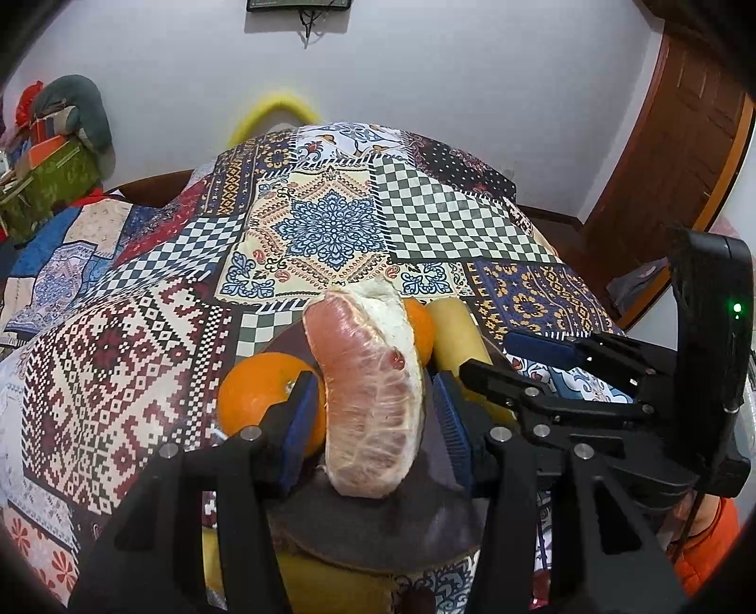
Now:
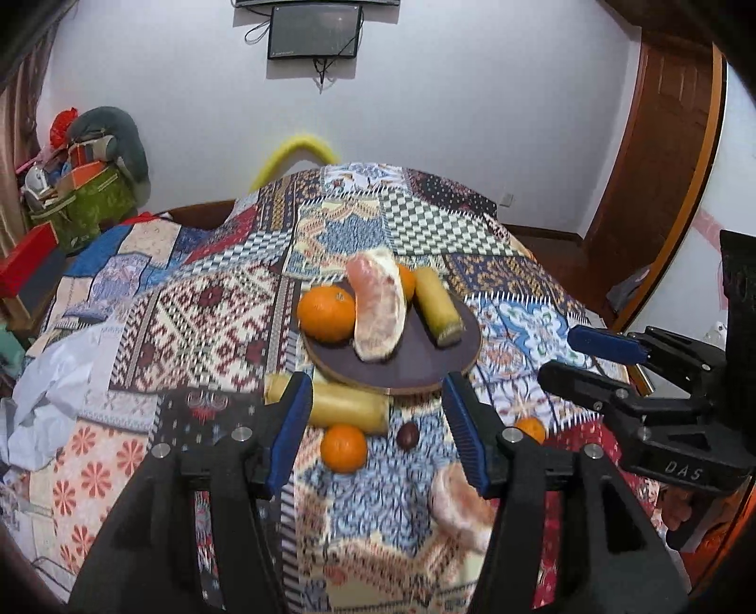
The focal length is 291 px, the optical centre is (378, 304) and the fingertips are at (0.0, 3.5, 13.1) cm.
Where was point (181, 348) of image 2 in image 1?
[76, 436]
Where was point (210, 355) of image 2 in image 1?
[106, 463]
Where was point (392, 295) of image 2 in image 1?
[399, 390]
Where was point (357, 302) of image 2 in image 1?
[328, 398]
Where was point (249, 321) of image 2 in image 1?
[153, 407]
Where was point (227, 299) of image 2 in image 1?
[125, 356]
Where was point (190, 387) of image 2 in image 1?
[92, 512]
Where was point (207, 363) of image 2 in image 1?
[104, 478]
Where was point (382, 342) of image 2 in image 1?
[378, 475]
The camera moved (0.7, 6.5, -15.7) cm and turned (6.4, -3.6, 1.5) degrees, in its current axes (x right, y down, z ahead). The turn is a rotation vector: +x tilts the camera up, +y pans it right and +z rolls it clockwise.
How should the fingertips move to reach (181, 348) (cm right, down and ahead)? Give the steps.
Match in image 1: (76, 436)
Lens distortion: too large to triangulate
Depth: about 26.0 cm
Right of the camera: about -21.4 cm
Down from the camera: about 4.7 cm
From the fingertips = (right, down, depth) - fingertips = (-21.4, 4.7, 26.0) - (0.0, 3.5, 13.1) = (-21.4, 1.2, 12.9) cm
Would the fingertips close on that exact spot? no
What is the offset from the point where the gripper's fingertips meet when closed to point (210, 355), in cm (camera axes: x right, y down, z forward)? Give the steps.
Match in image 1: (106, 463)
Lens distortion: too large to triangulate
Depth: about 25.3 cm
Right of the camera: about -16.8 cm
Down from the camera: about 5.1 cm
From the fingertips = (right, down, depth) - fingertips = (-16.8, 5.1, 25.3) - (0.0, 3.5, 13.1) = (-16.8, 1.6, 12.2) cm
Would the fingertips close on that exact spot? no
